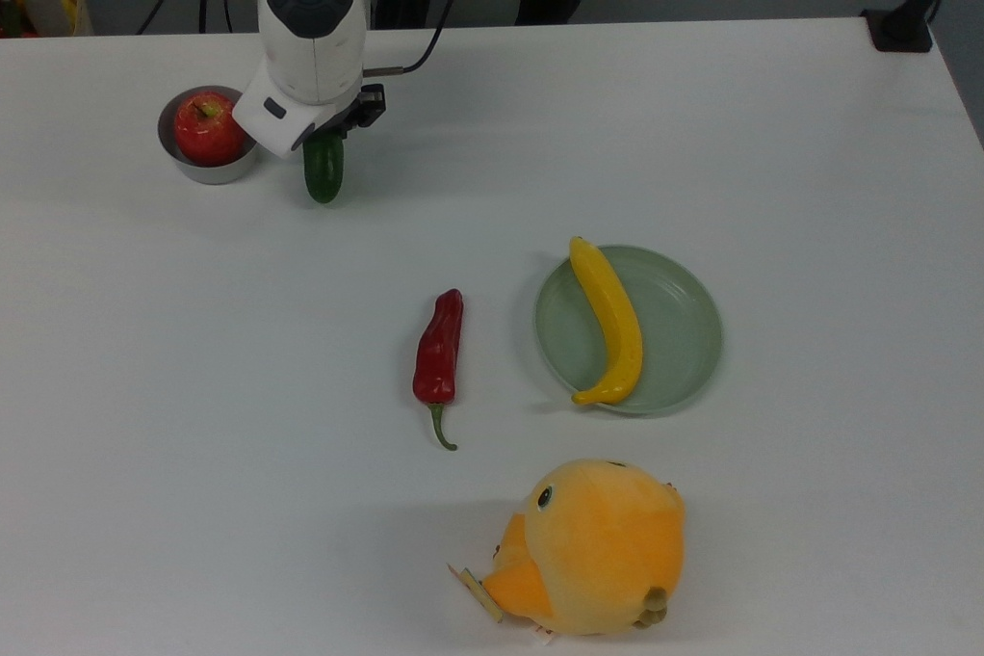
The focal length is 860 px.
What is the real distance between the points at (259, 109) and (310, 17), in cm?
15.3
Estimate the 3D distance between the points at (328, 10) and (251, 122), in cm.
16.9
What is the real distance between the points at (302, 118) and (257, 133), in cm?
4.4
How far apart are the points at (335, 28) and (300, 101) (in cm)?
13.1
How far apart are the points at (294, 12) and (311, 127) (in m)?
0.161
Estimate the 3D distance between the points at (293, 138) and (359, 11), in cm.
15.6
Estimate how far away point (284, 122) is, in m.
0.773
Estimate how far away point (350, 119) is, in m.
0.937
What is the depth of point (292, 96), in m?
0.764
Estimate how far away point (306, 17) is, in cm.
63.4
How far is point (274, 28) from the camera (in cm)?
64.7
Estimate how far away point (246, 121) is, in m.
0.778
